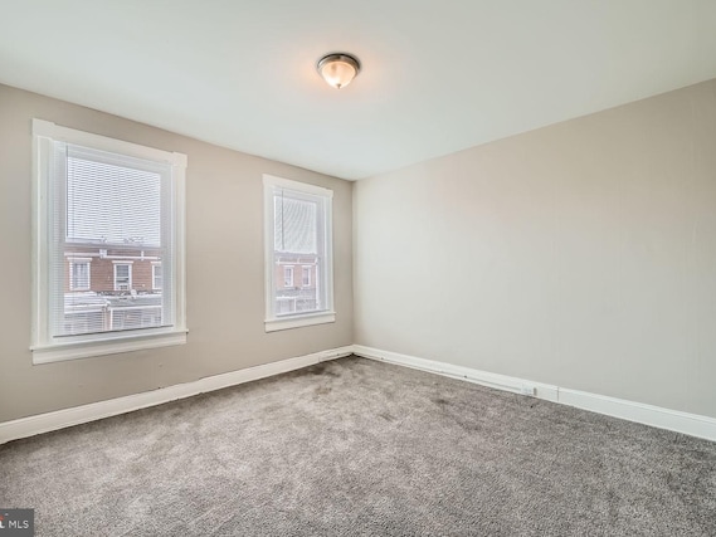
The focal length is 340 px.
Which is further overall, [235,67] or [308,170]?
[308,170]

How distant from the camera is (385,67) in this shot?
2.24m

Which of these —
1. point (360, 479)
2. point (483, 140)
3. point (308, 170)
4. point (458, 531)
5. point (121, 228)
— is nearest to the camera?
point (458, 531)

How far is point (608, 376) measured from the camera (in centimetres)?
286

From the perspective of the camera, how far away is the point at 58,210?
2554mm

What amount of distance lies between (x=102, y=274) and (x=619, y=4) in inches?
152

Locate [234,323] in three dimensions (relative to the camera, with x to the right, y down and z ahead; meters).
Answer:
(-1.33, 0.59, 3.59)

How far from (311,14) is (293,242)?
2725 millimetres

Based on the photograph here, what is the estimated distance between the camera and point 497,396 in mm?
3224

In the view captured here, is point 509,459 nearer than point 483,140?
Yes

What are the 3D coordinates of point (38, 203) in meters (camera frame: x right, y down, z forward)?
(-2.39, -0.49, 2.46)

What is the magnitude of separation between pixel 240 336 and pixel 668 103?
4254 mm

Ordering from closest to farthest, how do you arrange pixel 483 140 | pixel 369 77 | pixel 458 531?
pixel 458 531 < pixel 369 77 < pixel 483 140

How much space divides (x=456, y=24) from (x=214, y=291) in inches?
119

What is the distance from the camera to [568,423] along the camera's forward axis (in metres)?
2.66

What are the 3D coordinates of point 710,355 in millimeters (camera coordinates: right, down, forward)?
(2500, 616, 2462)

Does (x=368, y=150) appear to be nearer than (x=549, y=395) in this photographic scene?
No

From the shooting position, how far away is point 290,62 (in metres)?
2.17

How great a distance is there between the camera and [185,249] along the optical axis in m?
3.23

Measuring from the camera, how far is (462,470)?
6.60ft

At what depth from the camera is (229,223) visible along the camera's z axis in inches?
141

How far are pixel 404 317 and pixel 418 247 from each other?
912mm

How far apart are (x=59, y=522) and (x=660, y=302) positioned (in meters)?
3.99
